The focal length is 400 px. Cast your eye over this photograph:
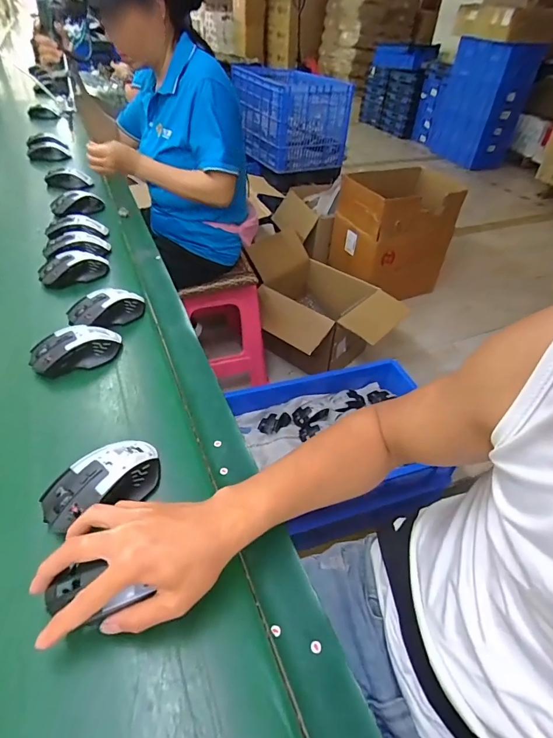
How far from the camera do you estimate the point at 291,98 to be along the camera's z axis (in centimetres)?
203.9

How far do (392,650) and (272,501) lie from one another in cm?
22.9

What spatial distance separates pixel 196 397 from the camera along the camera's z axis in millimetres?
522

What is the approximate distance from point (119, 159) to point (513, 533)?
979 mm

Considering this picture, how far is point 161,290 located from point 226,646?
54.2 cm

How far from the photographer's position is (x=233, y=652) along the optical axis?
0.325 meters

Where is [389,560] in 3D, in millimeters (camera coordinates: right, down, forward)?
(141, 239, 504)

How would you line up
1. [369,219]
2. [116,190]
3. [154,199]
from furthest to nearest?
1. [369,219]
2. [116,190]
3. [154,199]

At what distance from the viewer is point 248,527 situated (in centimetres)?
34.1

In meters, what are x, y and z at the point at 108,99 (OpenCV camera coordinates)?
(-0.825, -1.324, 1.986)

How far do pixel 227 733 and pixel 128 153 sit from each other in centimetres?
98.8

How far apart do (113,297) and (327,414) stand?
2.446 feet

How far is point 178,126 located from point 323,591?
99.2 centimetres

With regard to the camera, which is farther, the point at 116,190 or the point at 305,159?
the point at 305,159

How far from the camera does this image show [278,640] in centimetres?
33.2

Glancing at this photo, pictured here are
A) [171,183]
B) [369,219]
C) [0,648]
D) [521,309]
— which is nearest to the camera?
[0,648]

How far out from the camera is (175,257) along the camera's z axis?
1127 mm

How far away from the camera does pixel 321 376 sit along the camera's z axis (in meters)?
1.223

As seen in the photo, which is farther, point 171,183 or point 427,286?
point 427,286

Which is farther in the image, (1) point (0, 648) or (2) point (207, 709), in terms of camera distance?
(1) point (0, 648)

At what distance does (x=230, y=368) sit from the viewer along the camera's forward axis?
1435 millimetres

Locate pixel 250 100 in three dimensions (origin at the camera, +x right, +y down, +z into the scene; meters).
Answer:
(-0.138, -1.420, 2.140)

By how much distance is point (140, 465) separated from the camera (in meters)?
0.416
